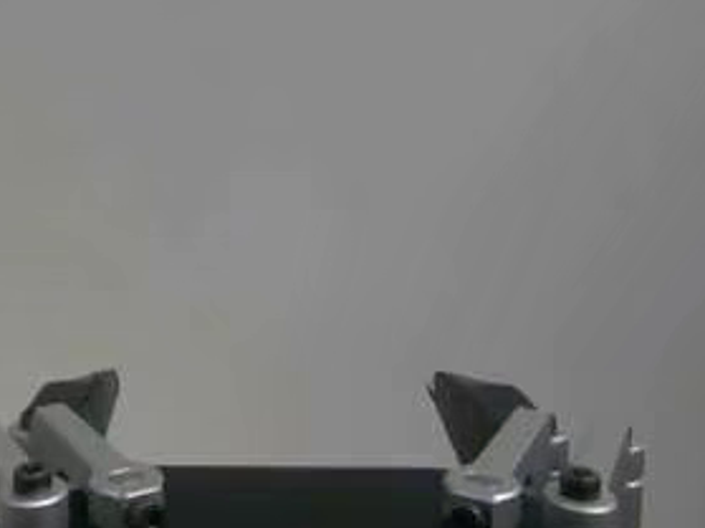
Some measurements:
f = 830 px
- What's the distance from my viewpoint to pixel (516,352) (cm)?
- 55.2 cm
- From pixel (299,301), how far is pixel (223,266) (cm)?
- 5.6 cm
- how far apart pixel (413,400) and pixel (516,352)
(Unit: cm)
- 7.3 cm
